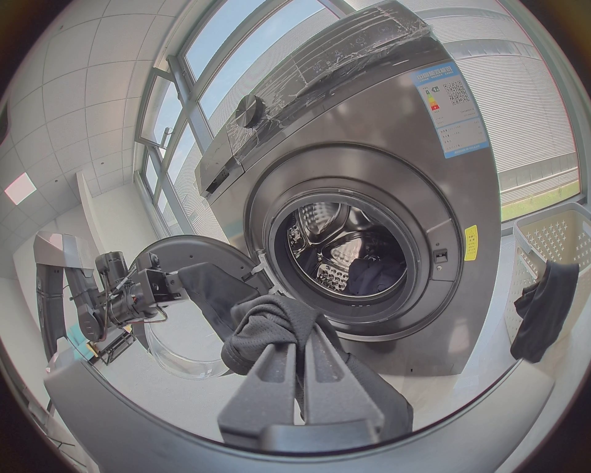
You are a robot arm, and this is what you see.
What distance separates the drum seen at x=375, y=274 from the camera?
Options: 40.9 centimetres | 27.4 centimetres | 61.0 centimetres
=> 40.9 centimetres
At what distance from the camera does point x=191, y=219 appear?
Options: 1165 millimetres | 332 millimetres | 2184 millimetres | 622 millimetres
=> 2184 millimetres
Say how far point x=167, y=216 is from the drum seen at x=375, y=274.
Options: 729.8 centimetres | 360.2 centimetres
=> 360.2 centimetres
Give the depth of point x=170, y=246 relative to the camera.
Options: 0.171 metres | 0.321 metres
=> 0.321 metres
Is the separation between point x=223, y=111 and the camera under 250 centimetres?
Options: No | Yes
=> Yes
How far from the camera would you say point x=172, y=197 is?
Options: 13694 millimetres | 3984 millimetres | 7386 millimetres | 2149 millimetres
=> 2149 millimetres
